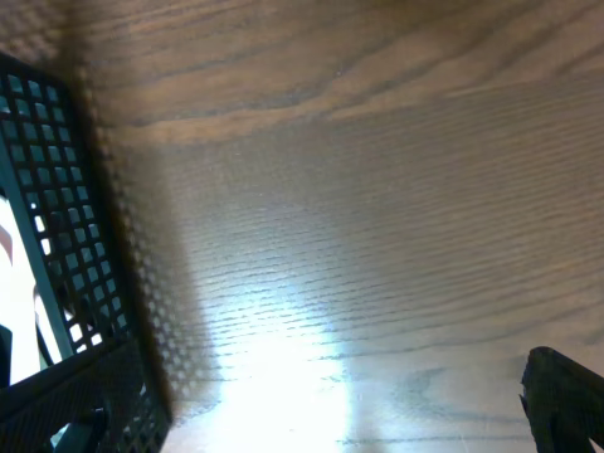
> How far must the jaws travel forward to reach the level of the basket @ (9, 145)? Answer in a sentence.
The axial distance from the jaws to the basket @ (9, 145) is 11.4 centimetres.
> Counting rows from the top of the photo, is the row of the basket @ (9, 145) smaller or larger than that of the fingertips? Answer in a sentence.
The row number is smaller for the basket @ (9, 145).
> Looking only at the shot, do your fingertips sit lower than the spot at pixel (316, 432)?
No.
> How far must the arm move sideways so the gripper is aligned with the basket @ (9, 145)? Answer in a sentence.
The TCP must translate sideways to align with the basket @ (9, 145), by 15.0 centimetres left.
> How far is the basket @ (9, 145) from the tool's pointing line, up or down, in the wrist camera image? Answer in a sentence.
Measured in the wrist cam image, the basket @ (9, 145)'s vertical distance from the end effector's aim line is 2.6 centimetres up.
